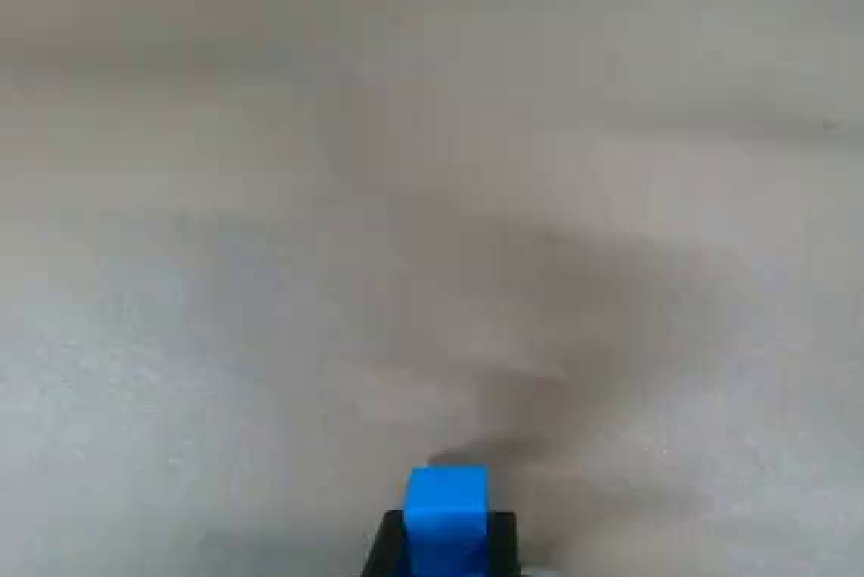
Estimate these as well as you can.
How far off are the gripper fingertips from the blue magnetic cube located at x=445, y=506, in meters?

0.025 meters

